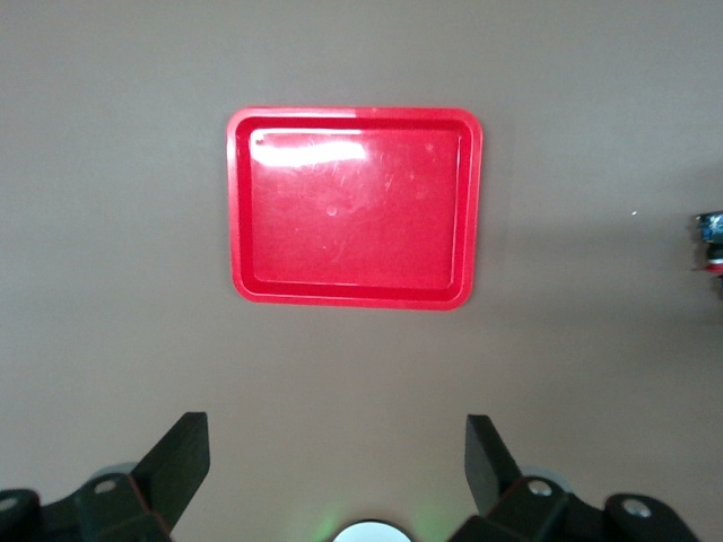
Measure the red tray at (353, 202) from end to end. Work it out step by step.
True size ~ 33.0 cm
Edge pixels: (229, 205), (477, 209)
Size in the image = sqrt((477 - 229)**2 + (209 - 205)**2) = 248 px
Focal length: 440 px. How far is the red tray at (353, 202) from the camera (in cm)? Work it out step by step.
Depth = focal length * true size / size in the image = 440 * 33.0 / 248 = 58.5 cm
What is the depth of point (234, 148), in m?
0.573
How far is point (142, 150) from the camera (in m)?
0.612
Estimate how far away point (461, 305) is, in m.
0.626
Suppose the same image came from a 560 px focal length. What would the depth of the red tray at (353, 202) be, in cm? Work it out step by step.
Depth = focal length * true size / size in the image = 560 * 33.0 / 248 = 74.5 cm
